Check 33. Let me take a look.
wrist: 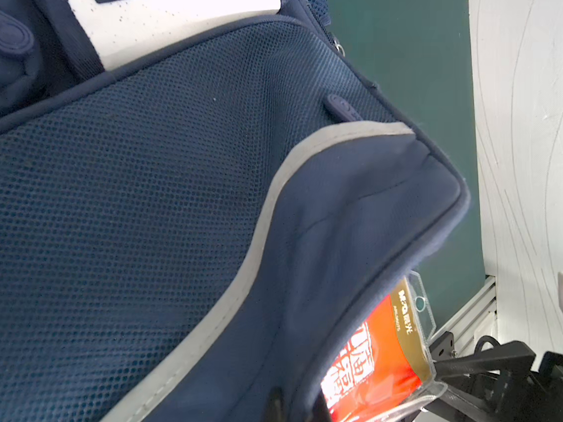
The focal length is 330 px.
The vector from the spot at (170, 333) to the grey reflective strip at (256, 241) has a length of 5 centimetres.
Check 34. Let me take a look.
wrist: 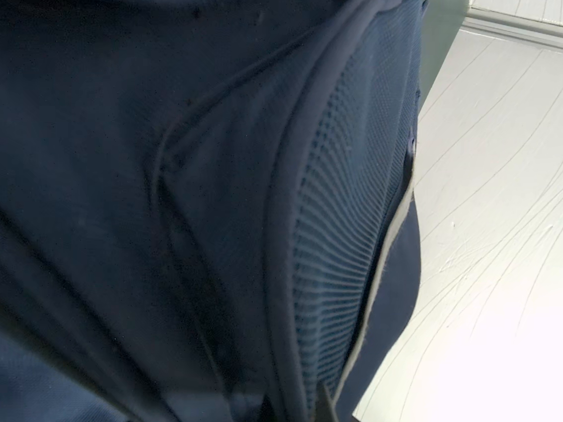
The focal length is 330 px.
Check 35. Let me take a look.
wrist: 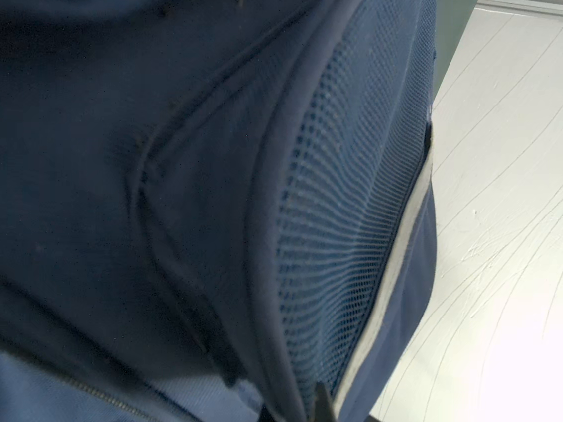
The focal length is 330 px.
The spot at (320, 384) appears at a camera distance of 9 centimetres.
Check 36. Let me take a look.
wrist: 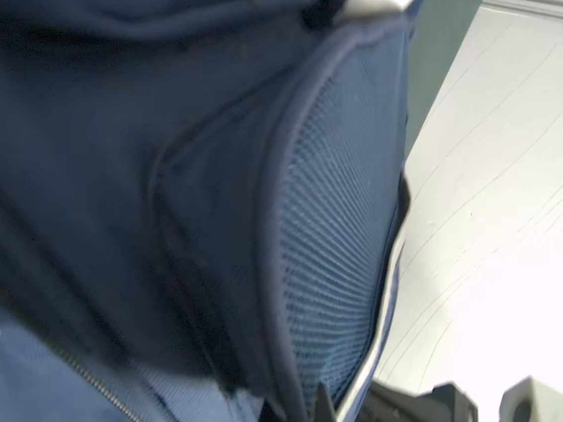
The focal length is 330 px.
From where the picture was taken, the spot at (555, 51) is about 63 centimetres away.
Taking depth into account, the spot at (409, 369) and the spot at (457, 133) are 49 centimetres apart.
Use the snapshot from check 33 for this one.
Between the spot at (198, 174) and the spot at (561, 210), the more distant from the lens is the spot at (561, 210).
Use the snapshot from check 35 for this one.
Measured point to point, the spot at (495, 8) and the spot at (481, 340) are 63 centimetres apart.
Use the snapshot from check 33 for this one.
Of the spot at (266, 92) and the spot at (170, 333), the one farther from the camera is the spot at (266, 92).
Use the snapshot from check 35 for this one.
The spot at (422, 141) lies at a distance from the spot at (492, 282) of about 61 centimetres.
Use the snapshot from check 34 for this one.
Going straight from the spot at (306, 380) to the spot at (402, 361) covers 72 centimetres.
